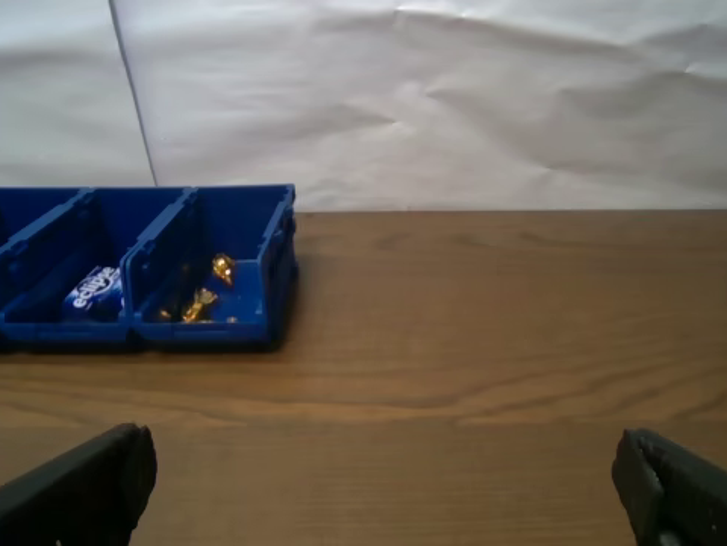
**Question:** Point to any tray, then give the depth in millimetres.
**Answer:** [264, 260], 361 mm

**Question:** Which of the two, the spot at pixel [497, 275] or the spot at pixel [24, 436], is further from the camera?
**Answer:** spot at pixel [497, 275]

